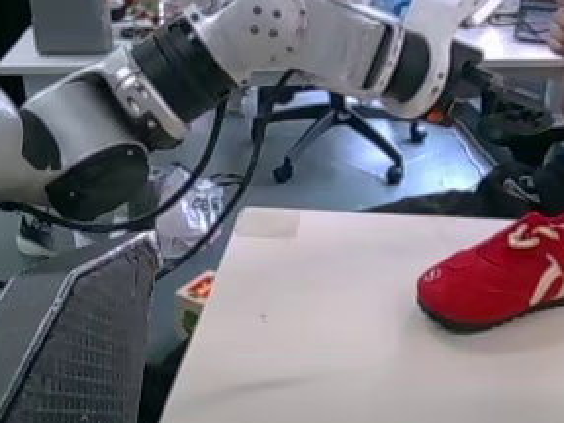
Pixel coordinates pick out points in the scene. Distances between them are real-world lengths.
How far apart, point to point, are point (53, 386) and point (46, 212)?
About 404mm apart.
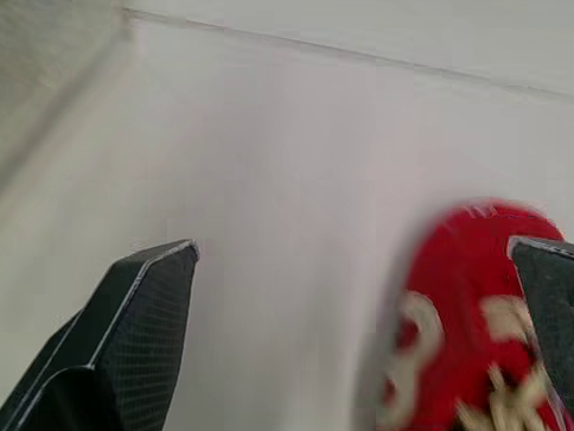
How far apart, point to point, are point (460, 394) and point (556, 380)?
About 76mm apart.
